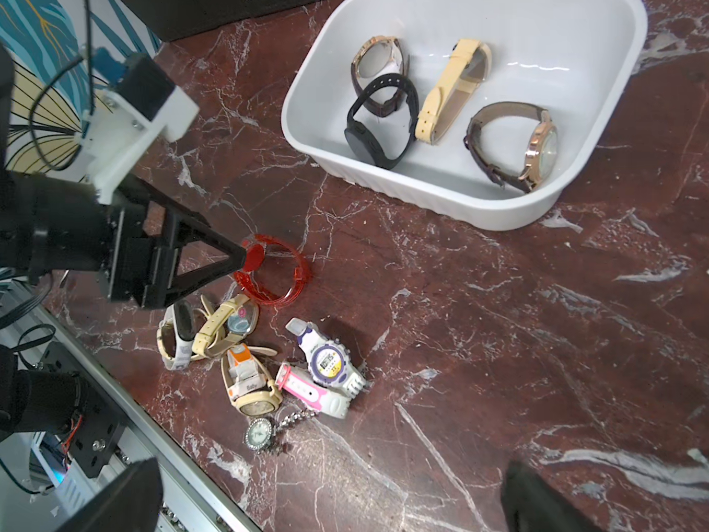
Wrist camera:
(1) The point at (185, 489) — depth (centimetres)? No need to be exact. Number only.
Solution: 32
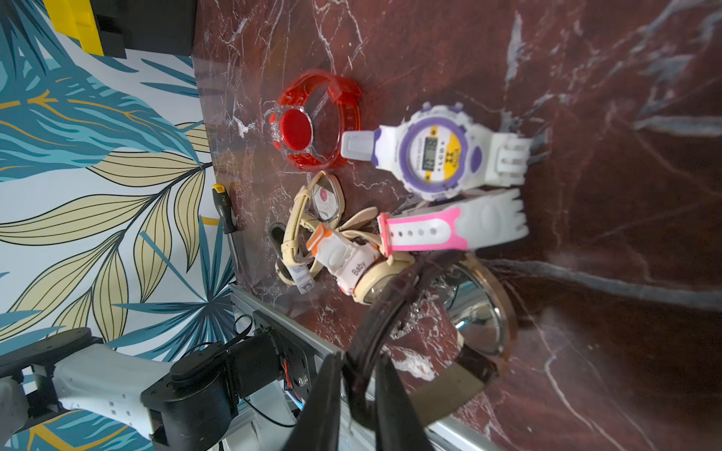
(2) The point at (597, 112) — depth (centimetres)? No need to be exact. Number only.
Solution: 8
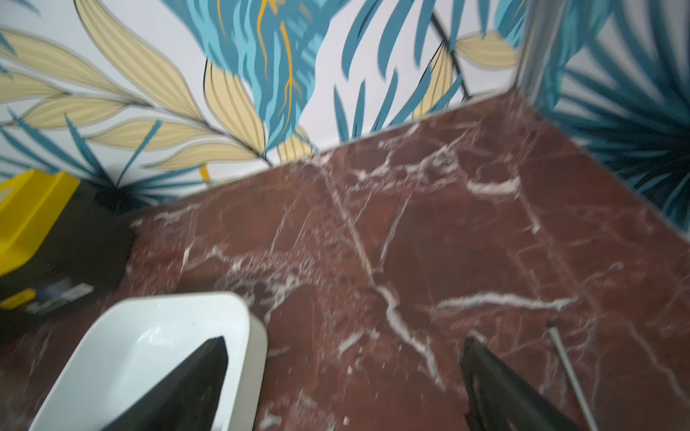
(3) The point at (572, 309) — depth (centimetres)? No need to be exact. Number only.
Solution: 24
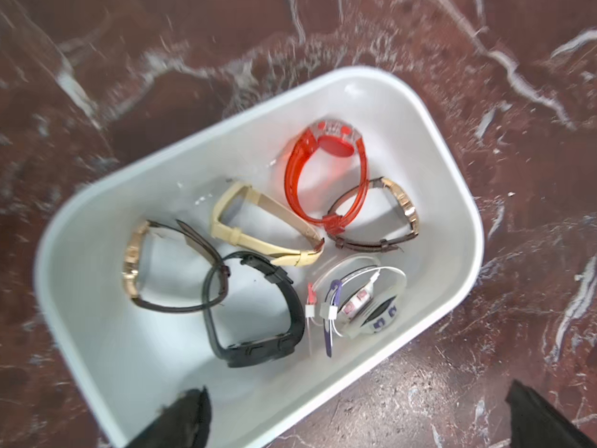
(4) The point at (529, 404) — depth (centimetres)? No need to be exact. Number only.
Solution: 7
